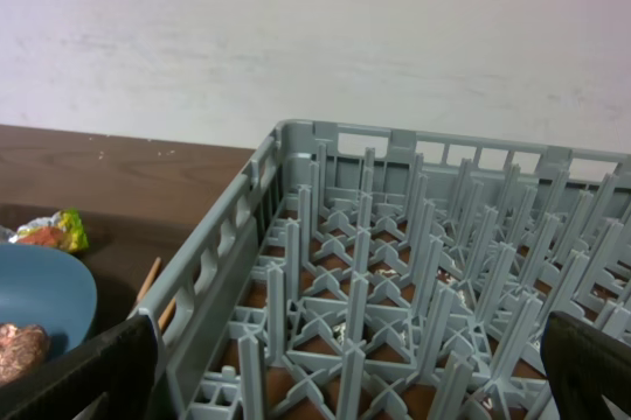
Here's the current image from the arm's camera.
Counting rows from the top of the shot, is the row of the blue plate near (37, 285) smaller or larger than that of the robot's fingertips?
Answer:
smaller
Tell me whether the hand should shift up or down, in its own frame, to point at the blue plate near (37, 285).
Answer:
down
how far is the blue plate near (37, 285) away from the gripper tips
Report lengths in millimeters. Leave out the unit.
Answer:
307
